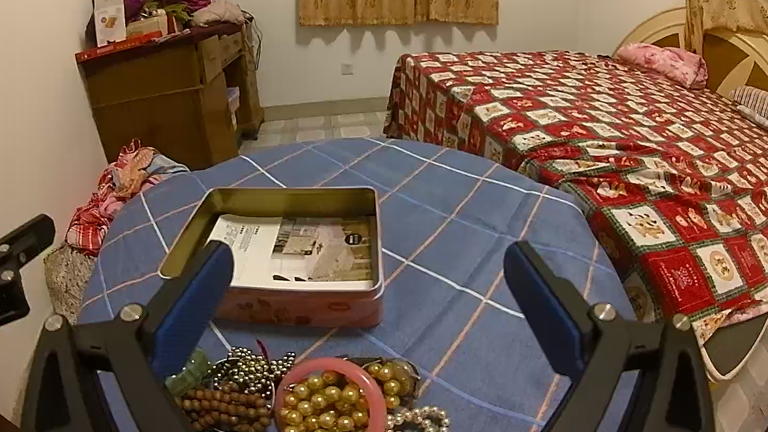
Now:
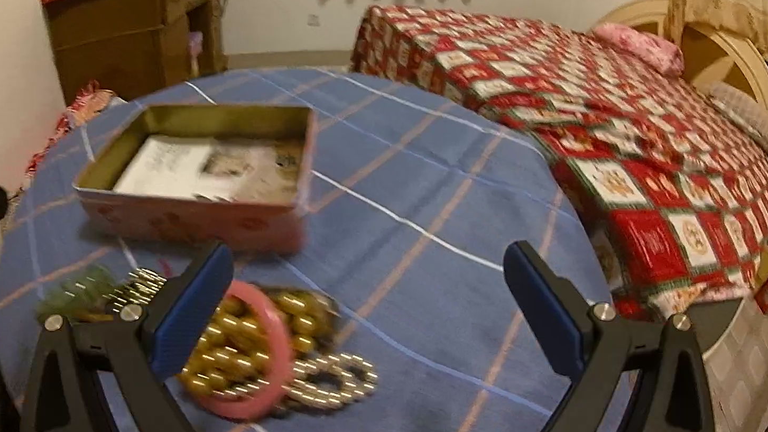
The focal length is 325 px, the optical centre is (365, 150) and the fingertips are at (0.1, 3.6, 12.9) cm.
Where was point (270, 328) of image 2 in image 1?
[366, 393]
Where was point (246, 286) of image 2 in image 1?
[341, 361]
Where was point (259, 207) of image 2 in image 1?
[343, 292]
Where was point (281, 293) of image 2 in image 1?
[372, 364]
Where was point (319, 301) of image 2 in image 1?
[401, 367]
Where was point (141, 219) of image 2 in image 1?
[230, 304]
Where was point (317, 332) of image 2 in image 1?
[402, 392]
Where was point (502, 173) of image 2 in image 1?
[545, 234]
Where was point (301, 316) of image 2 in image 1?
[389, 381]
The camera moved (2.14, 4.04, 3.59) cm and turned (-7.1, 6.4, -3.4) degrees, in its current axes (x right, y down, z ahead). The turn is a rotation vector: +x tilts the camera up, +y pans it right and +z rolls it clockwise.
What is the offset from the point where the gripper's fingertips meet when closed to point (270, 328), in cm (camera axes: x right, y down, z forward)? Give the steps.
In image 1: (366, 393)
Lens distortion: too large to triangulate
Depth ≈ 13.5 cm
Right of the camera ≈ -4.6 cm
Down from the camera ≈ 8.6 cm
From the fingertips = (right, down, depth) - fingertips = (-4.6, 8.6, 13.5) - (0.1, 3.6, 12.9) = (-4.7, 5.0, 0.6) cm
Between the fingers? no
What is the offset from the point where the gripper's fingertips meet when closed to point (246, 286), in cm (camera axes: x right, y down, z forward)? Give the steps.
In image 1: (341, 361)
Lens distortion: too large to triangulate
Depth ≈ 15.2 cm
Right of the camera ≈ -6.3 cm
Down from the camera ≈ 7.2 cm
From the fingertips = (right, down, depth) - fingertips = (-6.3, 7.2, 15.2) - (0.1, 3.6, 12.9) = (-6.4, 3.6, 2.3) cm
Between the fingers? no
